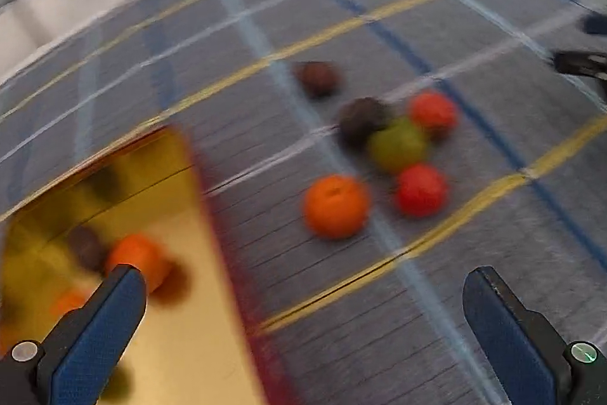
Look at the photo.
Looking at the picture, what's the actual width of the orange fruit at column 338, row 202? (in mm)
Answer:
38 mm
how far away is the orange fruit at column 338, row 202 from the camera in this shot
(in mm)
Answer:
216 mm
